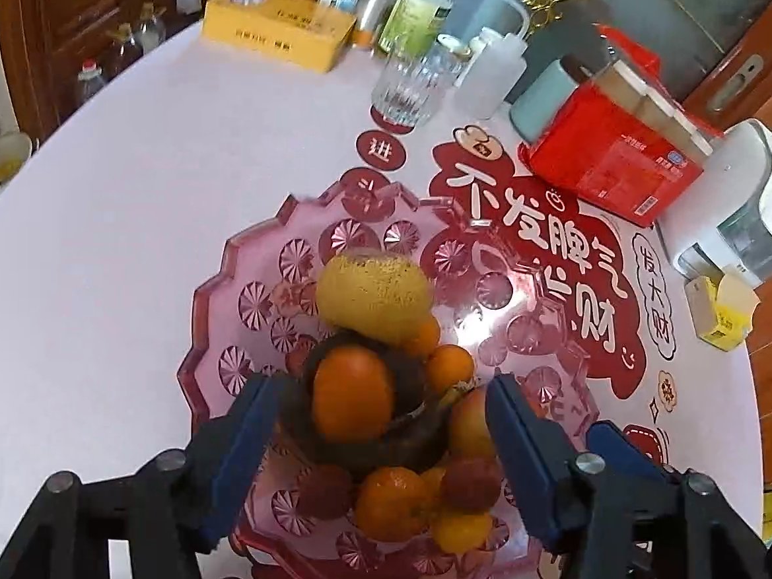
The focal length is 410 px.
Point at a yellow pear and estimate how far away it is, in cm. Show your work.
Pixel: (371, 296)
Endpoints: (318, 278), (431, 310)
Apparent size = √((431 - 318)² + (310 - 278)²) = 117 px
Real size ≈ 7.0 cm
Depth = focal length · real size / apparent size = 410 · 7.0 / 117 = 24.5 cm
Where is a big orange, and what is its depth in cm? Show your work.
Pixel: (351, 401)
Endpoints: (311, 394), (393, 394)
Apparent size = 393 - 311 = 82 px
Real size ≈ 4.4 cm
Depth = focal length · real size / apparent size = 410 · 4.4 / 82 = 22.0 cm
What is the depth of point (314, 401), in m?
0.211
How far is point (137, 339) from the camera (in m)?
0.242
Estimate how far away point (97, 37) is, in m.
0.951
